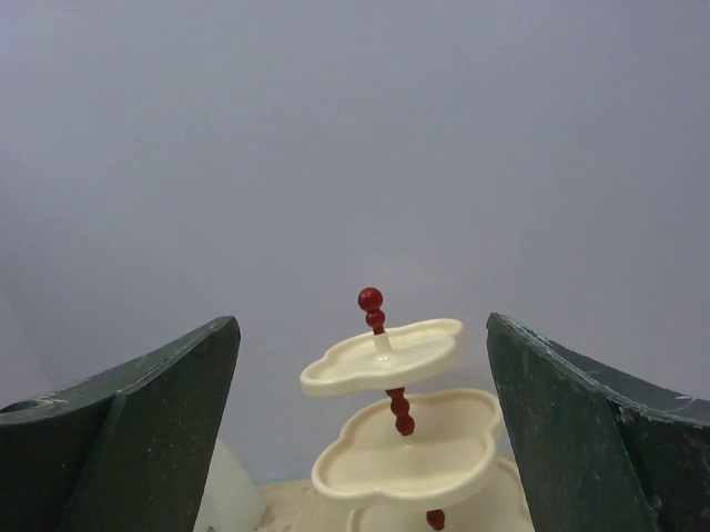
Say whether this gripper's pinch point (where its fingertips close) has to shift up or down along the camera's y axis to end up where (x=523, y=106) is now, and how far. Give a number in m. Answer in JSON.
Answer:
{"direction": "up", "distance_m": 0.227}

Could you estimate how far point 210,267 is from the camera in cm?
71.7

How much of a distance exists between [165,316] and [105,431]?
29.85 inches

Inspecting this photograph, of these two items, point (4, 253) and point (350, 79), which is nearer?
point (350, 79)

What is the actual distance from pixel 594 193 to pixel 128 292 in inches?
29.82

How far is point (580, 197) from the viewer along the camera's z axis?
56.1 cm

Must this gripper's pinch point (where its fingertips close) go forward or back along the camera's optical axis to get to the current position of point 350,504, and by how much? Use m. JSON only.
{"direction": "forward", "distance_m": 0.293}

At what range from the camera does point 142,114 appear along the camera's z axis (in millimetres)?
666

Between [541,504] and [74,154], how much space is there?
84.0 cm

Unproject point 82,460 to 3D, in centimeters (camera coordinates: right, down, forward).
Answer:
(-4.5, 3.0, 6.9)

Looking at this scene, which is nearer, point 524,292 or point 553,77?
point 553,77

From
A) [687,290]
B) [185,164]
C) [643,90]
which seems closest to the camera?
[643,90]

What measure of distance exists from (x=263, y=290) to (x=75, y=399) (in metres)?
0.639

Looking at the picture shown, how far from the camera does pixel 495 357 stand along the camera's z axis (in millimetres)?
138

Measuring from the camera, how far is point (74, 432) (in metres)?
0.067

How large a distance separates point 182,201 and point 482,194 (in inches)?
18.11

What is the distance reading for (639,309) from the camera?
1.917ft

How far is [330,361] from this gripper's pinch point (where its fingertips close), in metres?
0.396

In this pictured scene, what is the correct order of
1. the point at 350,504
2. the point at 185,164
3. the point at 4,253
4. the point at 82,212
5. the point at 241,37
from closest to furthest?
the point at 350,504 → the point at 241,37 → the point at 185,164 → the point at 82,212 → the point at 4,253

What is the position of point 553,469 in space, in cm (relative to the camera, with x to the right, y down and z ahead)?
(4.2, 4.4, 9.7)

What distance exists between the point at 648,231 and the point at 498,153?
21.5cm

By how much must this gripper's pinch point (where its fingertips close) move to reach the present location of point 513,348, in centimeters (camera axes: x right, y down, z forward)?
(4.3, 0.3, -2.7)

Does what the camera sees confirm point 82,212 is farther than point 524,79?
Yes

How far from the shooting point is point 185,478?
10.8 cm

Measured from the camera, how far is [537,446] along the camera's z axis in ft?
0.345

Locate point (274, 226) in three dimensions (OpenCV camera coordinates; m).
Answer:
(-0.137, -0.071, 0.669)

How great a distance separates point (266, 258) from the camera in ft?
2.258
